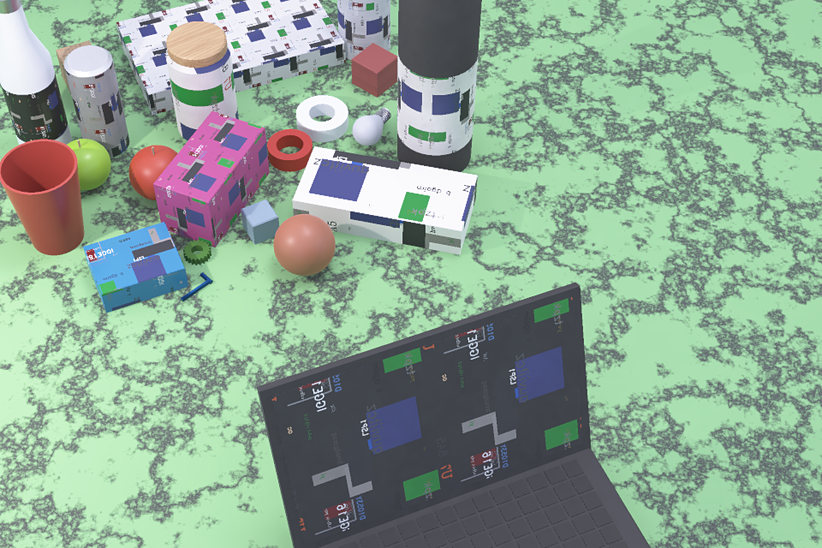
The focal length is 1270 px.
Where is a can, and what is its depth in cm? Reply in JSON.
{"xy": [97, 98], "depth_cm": 142.4}
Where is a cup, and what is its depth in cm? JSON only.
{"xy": [50, 208], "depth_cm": 133.6}
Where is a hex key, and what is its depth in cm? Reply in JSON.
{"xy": [198, 288], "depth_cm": 136.9}
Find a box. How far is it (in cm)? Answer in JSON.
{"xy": [252, 36], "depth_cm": 159.7}
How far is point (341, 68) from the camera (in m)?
1.612
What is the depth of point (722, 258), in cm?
141.4
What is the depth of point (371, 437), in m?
1.130
